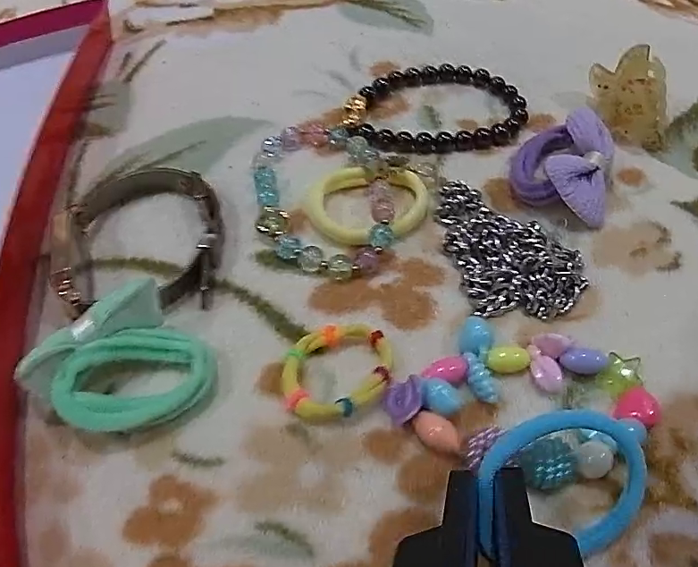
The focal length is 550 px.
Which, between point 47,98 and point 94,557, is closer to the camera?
point 94,557

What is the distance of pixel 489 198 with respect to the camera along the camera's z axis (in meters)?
0.19

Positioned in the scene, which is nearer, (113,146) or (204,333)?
(204,333)

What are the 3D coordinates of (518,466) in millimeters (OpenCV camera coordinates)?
(39, 43, 120)

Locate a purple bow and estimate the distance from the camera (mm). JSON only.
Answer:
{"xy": [564, 162], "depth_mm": 172}

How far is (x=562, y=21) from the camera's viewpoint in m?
0.26

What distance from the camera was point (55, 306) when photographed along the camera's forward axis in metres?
0.17

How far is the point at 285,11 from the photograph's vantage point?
0.842 ft

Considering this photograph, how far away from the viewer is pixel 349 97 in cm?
21.9

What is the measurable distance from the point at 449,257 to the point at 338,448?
2.92 inches

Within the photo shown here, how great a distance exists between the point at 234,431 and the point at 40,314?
0.283 ft

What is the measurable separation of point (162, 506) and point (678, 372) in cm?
14.7

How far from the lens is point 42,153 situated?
17.9cm

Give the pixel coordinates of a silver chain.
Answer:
(509,265)

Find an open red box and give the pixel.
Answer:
[0,287]

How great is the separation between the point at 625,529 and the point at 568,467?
0.84 inches

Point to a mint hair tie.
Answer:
(125, 374)

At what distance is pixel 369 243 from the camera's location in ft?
0.57

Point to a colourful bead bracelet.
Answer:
[517, 360]

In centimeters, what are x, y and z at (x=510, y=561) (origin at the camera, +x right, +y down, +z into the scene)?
(2.5, 4.6, 8.0)

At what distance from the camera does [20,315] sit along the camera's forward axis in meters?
0.15

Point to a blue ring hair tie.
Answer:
[626, 505]

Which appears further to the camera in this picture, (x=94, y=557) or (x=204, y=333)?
(x=204, y=333)
